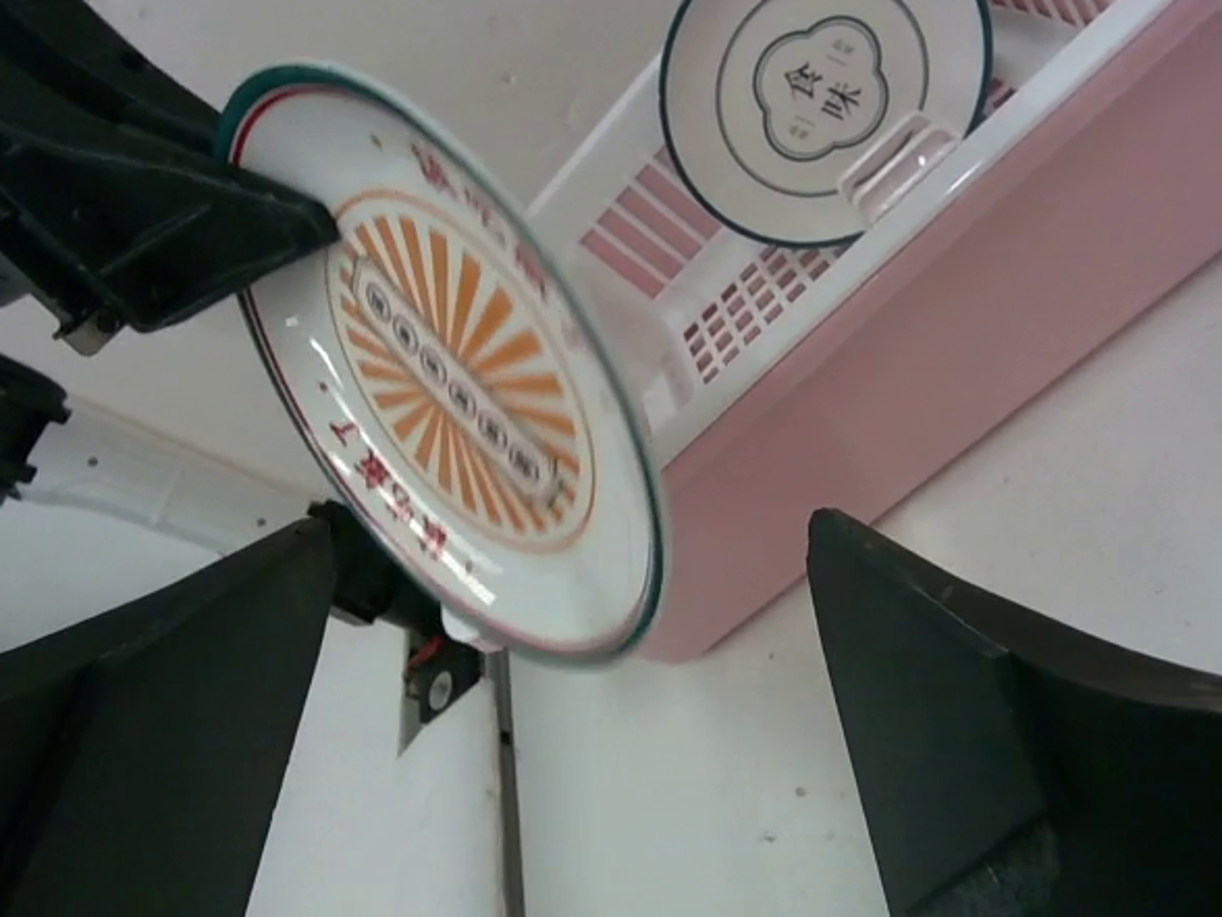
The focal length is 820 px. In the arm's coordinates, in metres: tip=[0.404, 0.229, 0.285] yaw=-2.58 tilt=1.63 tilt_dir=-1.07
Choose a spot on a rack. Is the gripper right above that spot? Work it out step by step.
Rack: pixel (969, 335)
Spot straight below the gripper: (1123, 856)
Gap right in the picture ≈ 0.047 m (as if seen from straight overhead; perspective puts the point's pixel left of the landing spot)
Gap up in the picture ≈ 0.167 m
Picture right, in the arm's axes = (cos(yaw), sin(yaw)) = (cos(-2.58), sin(-2.58)) = (-0.846, -0.533)
Picture up, in the arm's axes = (-sin(yaw), cos(yaw)) = (0.533, -0.846)
Move = gap right × picture right + gap up × picture up = 0.047 × (-0.846, -0.533) + 0.167 × (0.533, -0.846) = (0.049, -0.166) m
New position = tip + move = (0.404, 0.229) + (0.049, -0.166) = (0.453, 0.063) m
Length of the move = √(0.049² + (-0.166)²) = 0.173 m
Lined up (within 0.02 m)? 0.173 ≥ 0.02, so no
